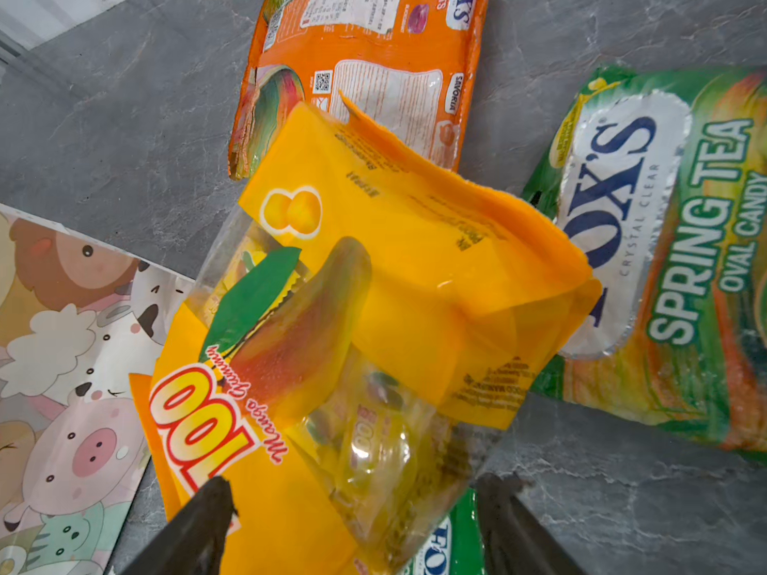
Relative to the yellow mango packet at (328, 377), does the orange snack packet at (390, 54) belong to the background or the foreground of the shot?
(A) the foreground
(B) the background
B

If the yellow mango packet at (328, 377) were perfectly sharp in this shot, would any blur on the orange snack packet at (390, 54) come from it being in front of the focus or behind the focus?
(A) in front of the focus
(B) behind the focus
B

